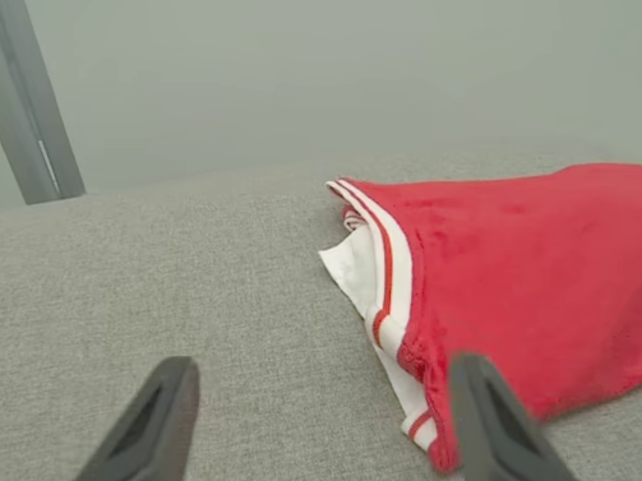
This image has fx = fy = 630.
> Camera distance of the surface at (486, 433)? In cm, please. Number only.
9
> Camera distance of the surface at (563, 75)? In cm, please. Number only.
77
> Camera distance of the surface at (327, 425)? In cm, please. Number only.
23
> Camera distance of the surface at (1, 207)? In cm, please. Number only.
70
> Camera distance of the surface at (636, 249)? In cm, please. Number only.
27
> Camera distance of the surface at (444, 55)? In cm, please. Number only.
72
> At what distance from the camera does the surface at (369, 278) appear? In cm, please. Number only.
29
> Not the pixel distance, the real one: how far is the surface at (444, 55) from the surface at (636, 249)? In cm, please. Number only.
50
